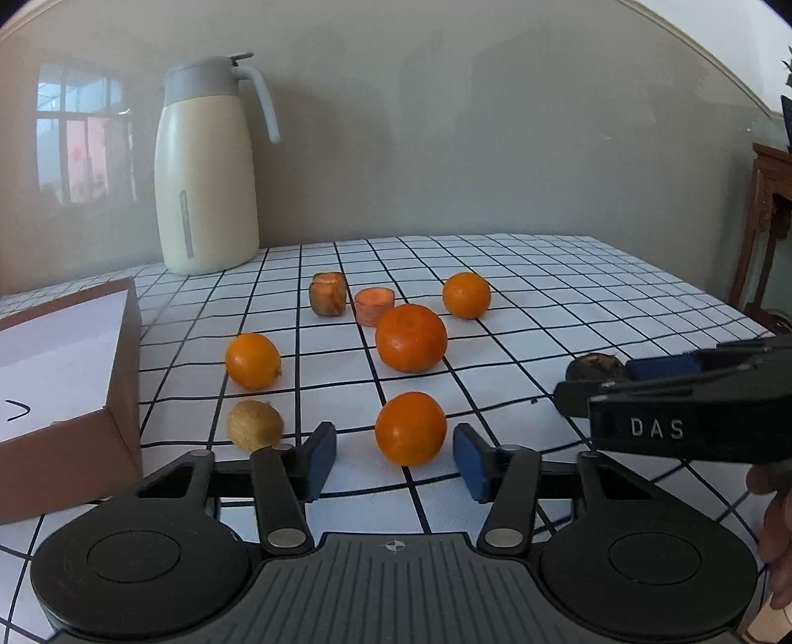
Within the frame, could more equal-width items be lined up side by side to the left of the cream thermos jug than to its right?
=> no
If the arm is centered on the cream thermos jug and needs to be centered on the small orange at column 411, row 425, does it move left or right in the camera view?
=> right
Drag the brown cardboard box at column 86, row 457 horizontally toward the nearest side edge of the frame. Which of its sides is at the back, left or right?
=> right
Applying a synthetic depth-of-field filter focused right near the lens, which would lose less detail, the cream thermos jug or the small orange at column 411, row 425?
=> the small orange
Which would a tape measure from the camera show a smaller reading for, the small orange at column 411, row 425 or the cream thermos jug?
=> the small orange
